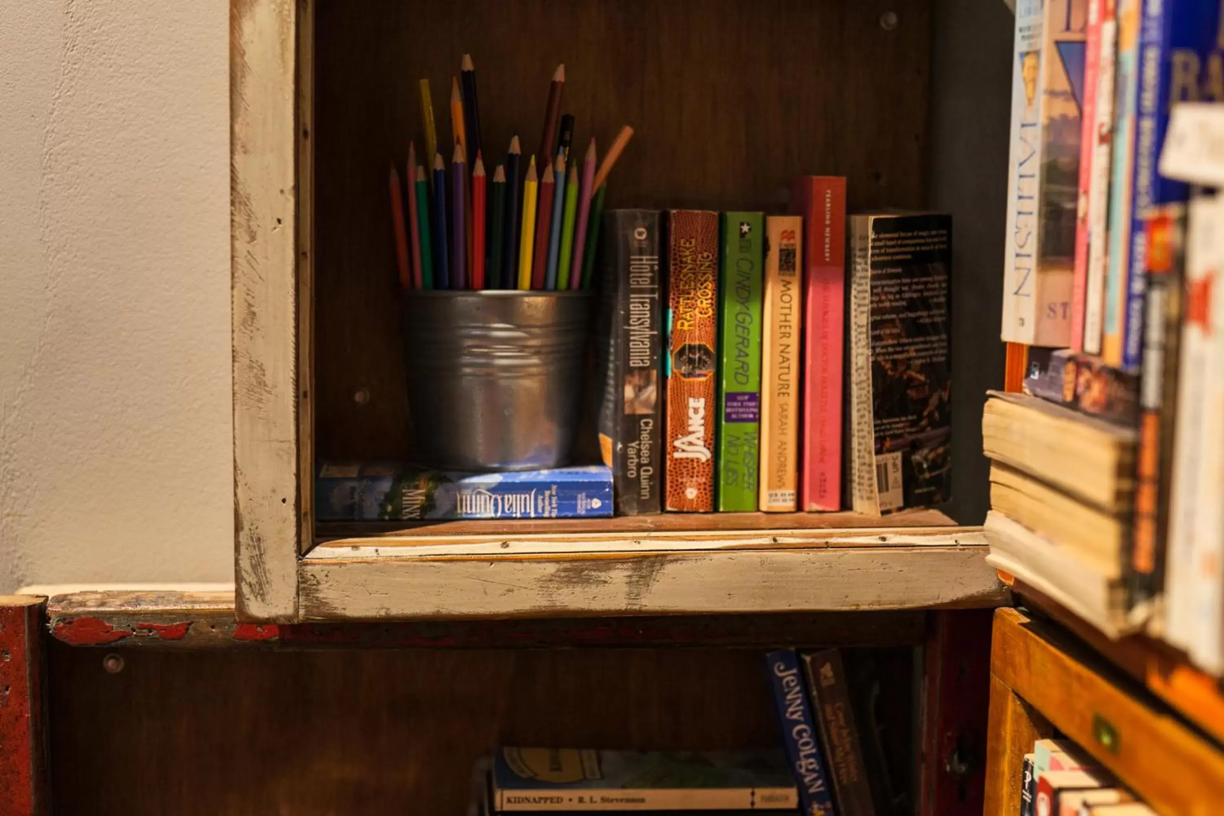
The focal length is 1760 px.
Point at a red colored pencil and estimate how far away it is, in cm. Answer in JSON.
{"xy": [413, 217], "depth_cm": 102.4}
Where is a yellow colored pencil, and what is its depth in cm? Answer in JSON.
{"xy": [528, 227], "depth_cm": 102.5}
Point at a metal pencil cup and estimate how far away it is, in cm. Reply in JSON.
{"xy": [495, 376], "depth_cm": 102.6}
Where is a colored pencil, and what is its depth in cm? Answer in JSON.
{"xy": [512, 217], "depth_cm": 102.2}
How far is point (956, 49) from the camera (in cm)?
110.1
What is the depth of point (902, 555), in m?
0.97
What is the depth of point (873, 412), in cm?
102.0
